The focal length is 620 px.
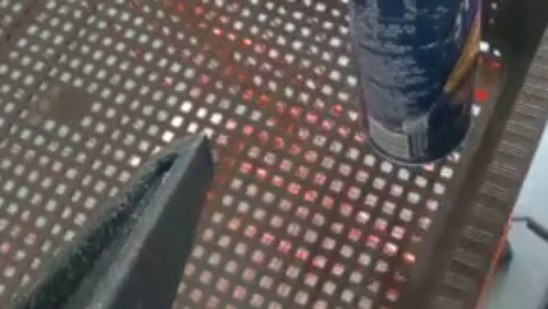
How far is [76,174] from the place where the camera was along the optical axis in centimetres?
41.0

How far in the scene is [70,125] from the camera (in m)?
0.43

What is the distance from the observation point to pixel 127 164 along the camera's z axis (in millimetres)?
404

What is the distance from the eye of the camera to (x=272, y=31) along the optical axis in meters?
0.42

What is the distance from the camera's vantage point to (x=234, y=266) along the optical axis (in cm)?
35.5

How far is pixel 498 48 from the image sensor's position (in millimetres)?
371
